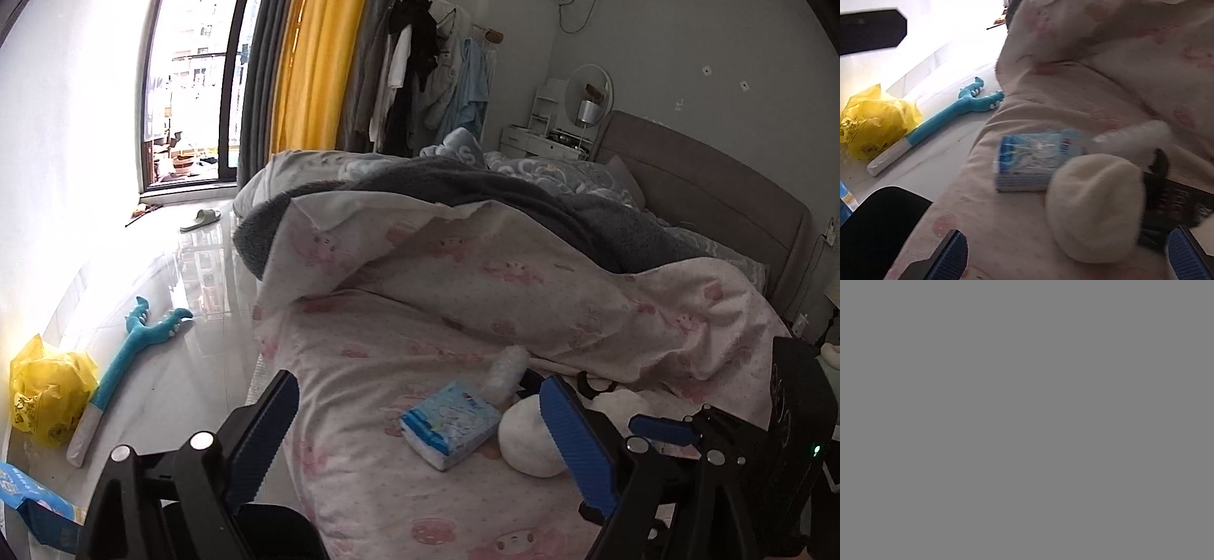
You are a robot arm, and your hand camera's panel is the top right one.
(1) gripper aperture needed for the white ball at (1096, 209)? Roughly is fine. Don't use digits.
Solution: fifty-nine millimetres
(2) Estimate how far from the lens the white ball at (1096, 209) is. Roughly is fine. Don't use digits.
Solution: one hundred fifty-three millimetres
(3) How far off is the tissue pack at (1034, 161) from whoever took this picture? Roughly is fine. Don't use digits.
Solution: two hundred twenty-three millimetres
